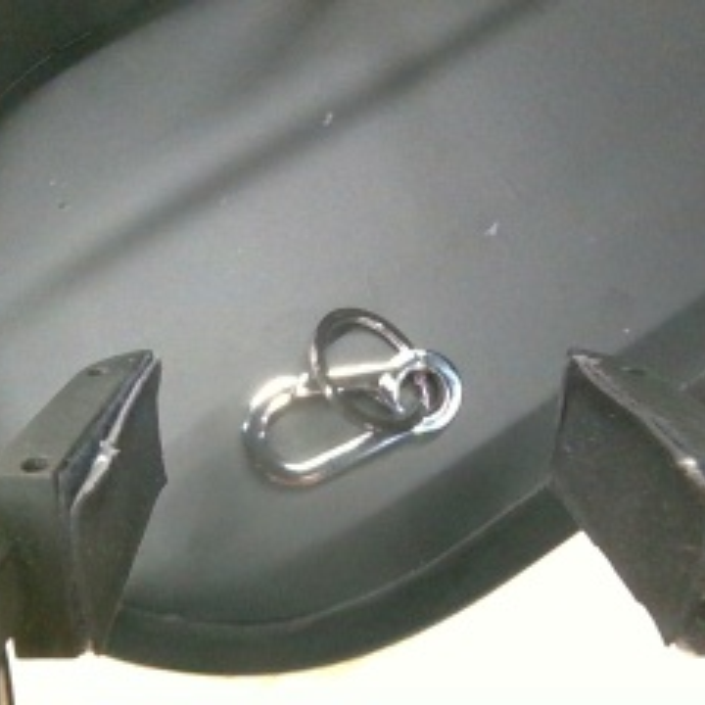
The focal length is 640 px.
Let me know the length of the small silver carabiner clip. Round it.
=> Looks like 5 centimeters.
Tell me the width of the small silver carabiner clip in the real world. Round it.
=> Around 3 centimeters across.
what's the real distance the black tray @ (550, 177) to the small silver carabiner clip @ (371, 392)
Round it.
=> approx 7 centimeters
